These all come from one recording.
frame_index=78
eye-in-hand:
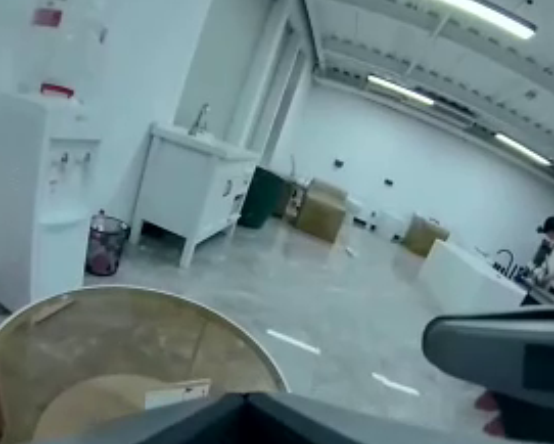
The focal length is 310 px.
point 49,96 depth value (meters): 0.76
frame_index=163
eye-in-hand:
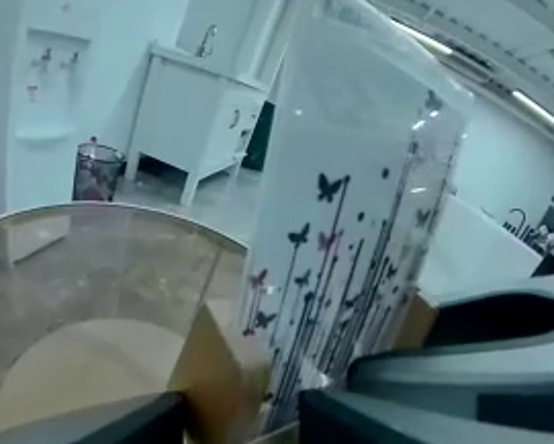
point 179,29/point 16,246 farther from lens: point 179,29
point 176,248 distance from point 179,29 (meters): 1.53
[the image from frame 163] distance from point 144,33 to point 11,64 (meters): 0.94
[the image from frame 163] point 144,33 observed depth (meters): 1.29
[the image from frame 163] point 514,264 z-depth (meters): 2.33
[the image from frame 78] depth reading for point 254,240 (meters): 2.75
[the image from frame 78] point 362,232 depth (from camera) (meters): 5.06
